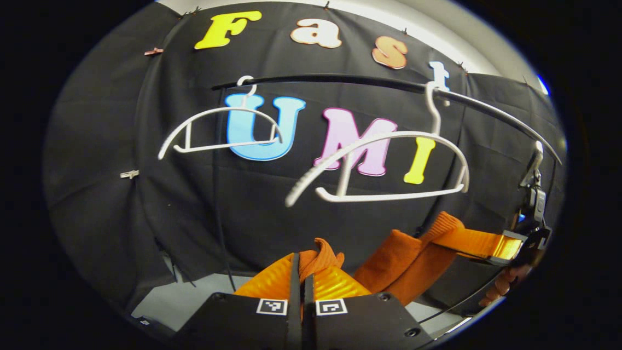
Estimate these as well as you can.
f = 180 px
> Work out how far the dark rail @ (335, 79) is from the camera's viewpoint. [inches]
Around 9.8 inches.
> Is it the point at (402, 86) or the point at (352, 237) that's farther from the camera?
The point at (352, 237).
> distance from camera to the point at (361, 102), in inches?
Around 27.8 inches.
